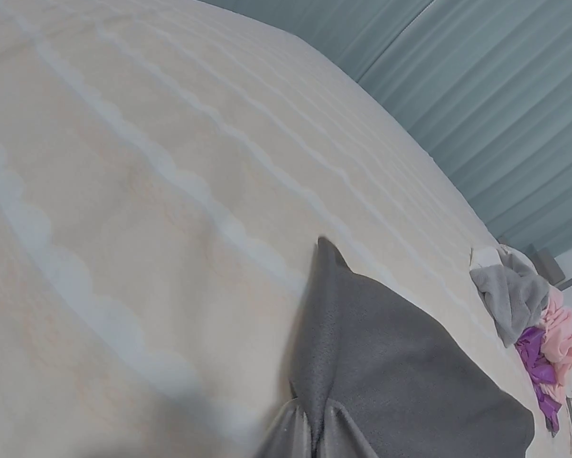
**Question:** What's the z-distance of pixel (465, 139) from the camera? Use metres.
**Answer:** 1.178 m

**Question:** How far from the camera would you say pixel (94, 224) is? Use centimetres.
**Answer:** 9.6 cm

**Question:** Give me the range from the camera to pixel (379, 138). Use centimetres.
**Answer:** 50.2 cm

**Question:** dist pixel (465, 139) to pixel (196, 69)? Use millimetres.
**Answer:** 1485 mm

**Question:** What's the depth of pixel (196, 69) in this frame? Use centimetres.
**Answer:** 24.2 cm

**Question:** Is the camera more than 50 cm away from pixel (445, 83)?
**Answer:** Yes

